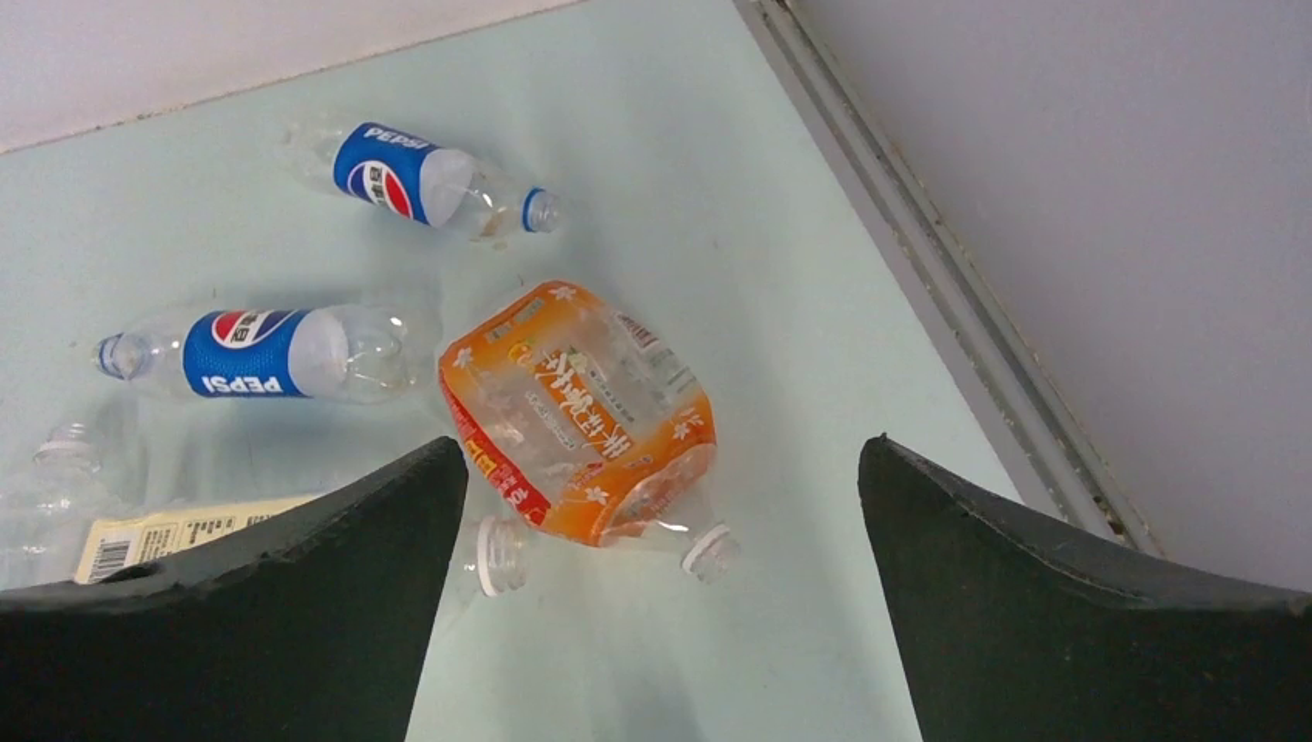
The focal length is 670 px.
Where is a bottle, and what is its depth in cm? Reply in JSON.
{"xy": [384, 166], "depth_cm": 46.5}
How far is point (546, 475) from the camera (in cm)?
35.1
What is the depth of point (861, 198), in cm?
49.2
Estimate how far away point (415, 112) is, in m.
0.57
